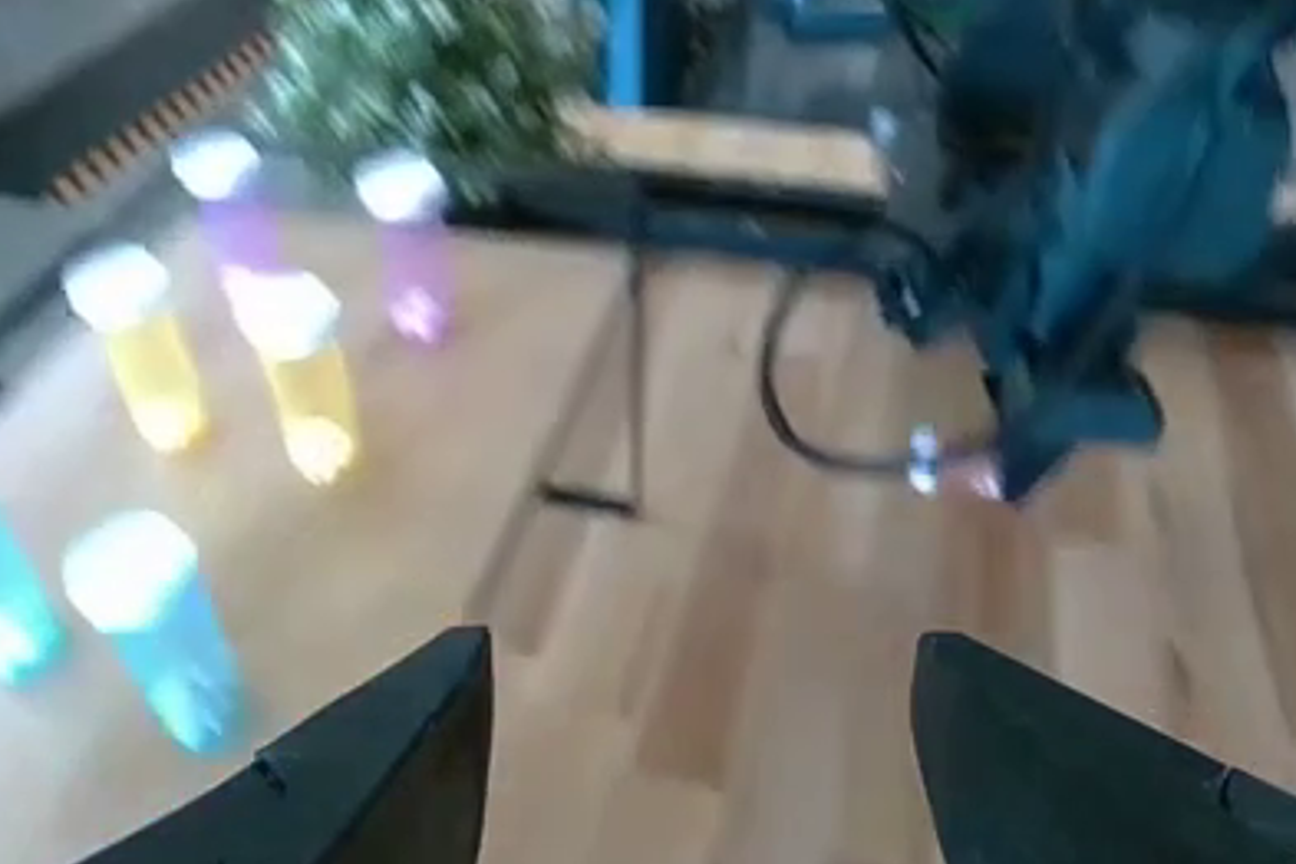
If the photo were cut along a vertical line running between the potted green plant and the white cap near (117, 278), which piece would hold the potted green plant, the right or left one?
right
Rotate this picture by 180°. Which side is the potted green plant on relative to the white cap near (117, 278), left or right?
left
Which is safer from a crop that removes the top part of the photo, the potted green plant or the white cap near (117, 278)?
the white cap
Which statement about distance from the camera is true: the white cap near (117, 278) is nearer or the potted green plant is nearer?
the white cap is nearer
Is it true that the potted green plant is closer to the camera than the white cap near (117, 278)?
no
